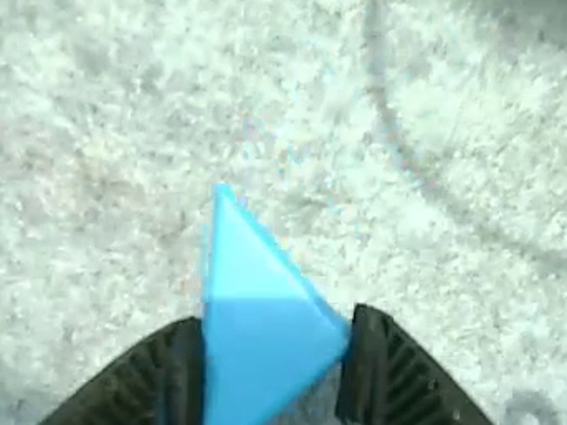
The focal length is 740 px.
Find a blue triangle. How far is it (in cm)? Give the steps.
Pixel: (252, 323)
Opposite edges: (202, 335), (345, 346)
Size in the image = √((345 - 202)² + (346 - 335)²) = 143 px
Physical size ≈ 2.4 cm
Depth = focal length · physical size / size in the image = 740 · 2.4 / 143 = 12.4 cm
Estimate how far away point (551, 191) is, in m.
0.14
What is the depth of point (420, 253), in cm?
14.3
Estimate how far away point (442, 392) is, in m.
0.10
